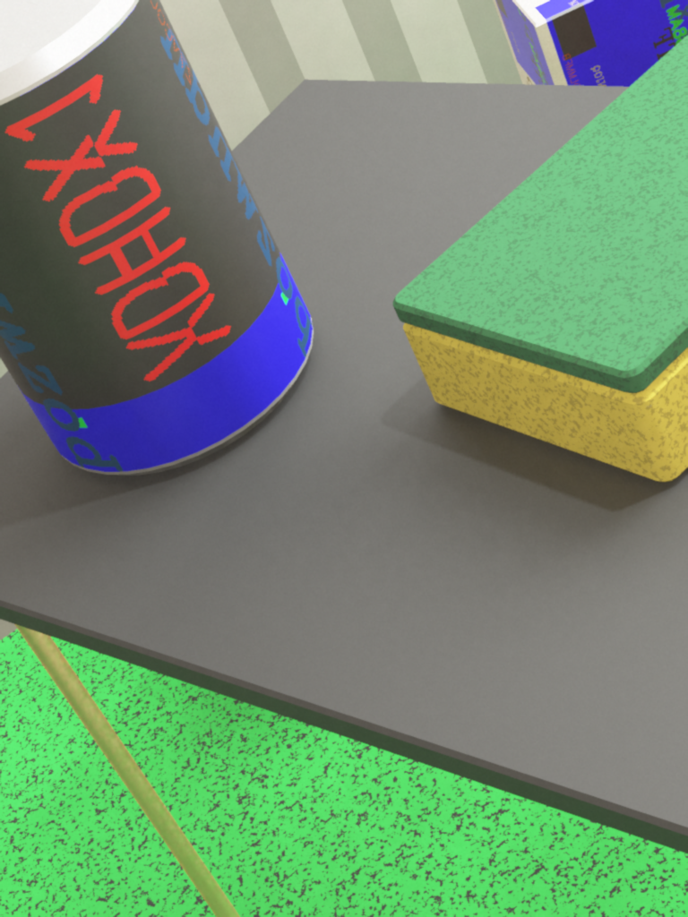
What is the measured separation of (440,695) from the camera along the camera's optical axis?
0.351 metres

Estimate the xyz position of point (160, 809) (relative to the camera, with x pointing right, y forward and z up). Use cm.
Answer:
(-5.5, 53.9, -10.5)

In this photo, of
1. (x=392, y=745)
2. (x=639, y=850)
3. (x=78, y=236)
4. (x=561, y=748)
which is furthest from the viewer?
(x=639, y=850)

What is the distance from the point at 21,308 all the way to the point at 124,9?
72mm

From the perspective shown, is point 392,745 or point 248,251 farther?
point 248,251

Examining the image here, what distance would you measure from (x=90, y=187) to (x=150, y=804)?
0.710ft

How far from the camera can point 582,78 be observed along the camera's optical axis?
654 mm

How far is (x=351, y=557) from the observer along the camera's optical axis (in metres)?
0.392

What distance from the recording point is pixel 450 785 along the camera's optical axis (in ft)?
2.218

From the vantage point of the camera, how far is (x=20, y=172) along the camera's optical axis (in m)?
0.387

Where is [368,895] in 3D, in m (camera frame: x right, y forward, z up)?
(0.009, 0.651, -0.158)

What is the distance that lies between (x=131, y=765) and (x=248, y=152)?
7.48 inches

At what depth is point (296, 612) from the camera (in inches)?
15.16

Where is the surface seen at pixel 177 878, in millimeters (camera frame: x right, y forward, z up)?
(-64, 692, -162)

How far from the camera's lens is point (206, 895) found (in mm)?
562

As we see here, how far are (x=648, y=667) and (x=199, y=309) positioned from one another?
14.2 cm

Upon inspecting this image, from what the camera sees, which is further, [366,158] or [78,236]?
[366,158]

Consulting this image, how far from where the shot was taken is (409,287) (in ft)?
1.330

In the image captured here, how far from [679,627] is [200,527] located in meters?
0.127

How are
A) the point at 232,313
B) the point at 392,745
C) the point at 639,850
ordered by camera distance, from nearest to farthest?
1. the point at 392,745
2. the point at 232,313
3. the point at 639,850

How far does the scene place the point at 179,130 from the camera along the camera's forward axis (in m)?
0.404

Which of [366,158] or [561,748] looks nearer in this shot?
[561,748]

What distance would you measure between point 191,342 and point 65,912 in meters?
0.354
